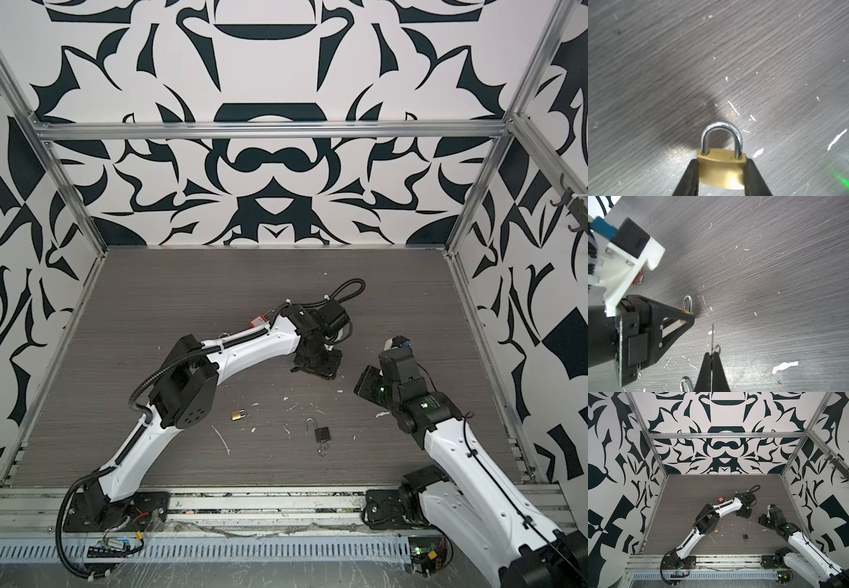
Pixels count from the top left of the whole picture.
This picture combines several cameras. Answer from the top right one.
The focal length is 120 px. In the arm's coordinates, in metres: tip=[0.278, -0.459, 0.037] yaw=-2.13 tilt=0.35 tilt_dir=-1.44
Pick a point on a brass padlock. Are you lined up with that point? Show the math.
Brass padlock: at (721, 173)
Spot straight below the gripper: (719, 168)
Gap right in the picture ≈ 0.000 m
Gap up in the picture ≈ 0.002 m
Picture right, in the arm's axes = (cos(yaw), sin(yaw)) = (cos(-2.13), sin(-2.13)) = (-0.531, -0.848)
Picture up, in the arm's axes = (-sin(yaw), cos(yaw)) = (0.848, -0.531)
Move = gap right × picture right + gap up × picture up = 0.000 × (-0.531, -0.848) + 0.002 × (0.848, -0.531) = (0.002, -0.001) m
Goal = tip + move = (0.278, -0.459) + (0.002, -0.001) = (0.280, -0.460) m
Distance to move = √(0.002² + (-0.001)²) = 0.002 m
Lined up (within 0.02 m)? 0.002 < 0.02, so yes
